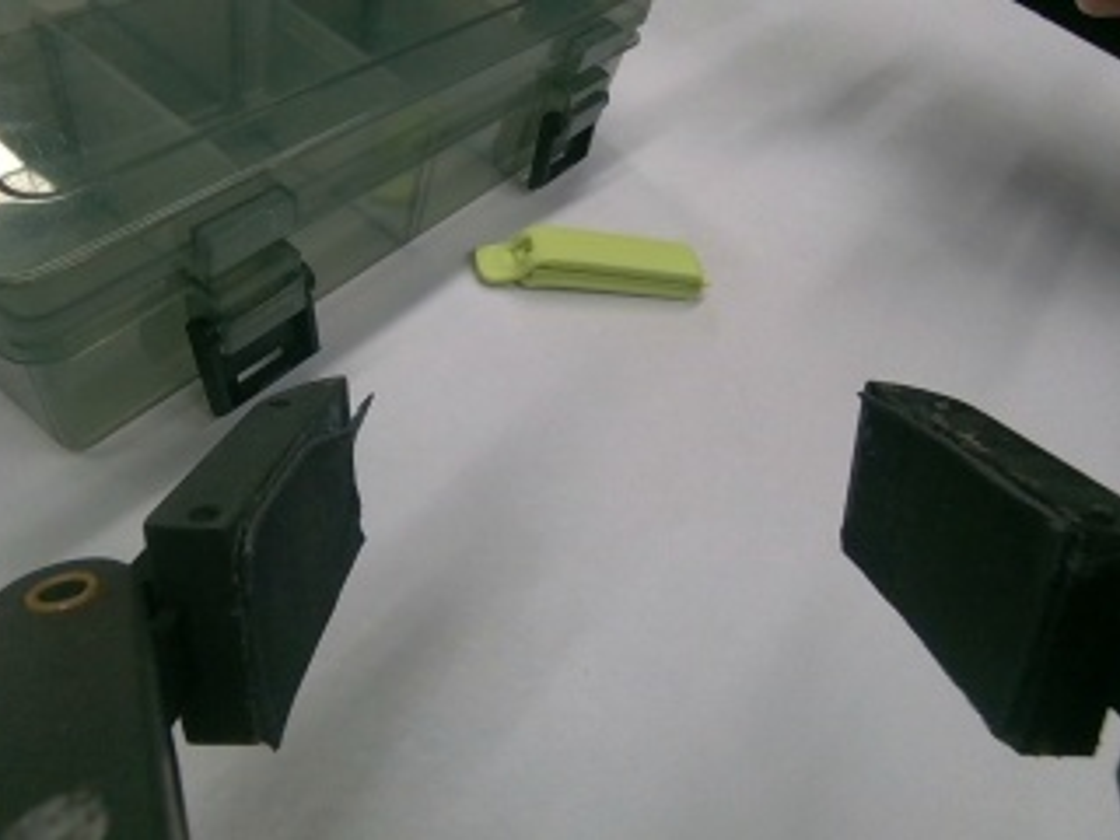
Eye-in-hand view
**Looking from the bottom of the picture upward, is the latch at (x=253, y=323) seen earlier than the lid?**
Yes.

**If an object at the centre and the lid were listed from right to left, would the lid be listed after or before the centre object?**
After.

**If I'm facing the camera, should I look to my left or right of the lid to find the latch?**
Left.

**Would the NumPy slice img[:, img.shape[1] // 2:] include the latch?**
No.

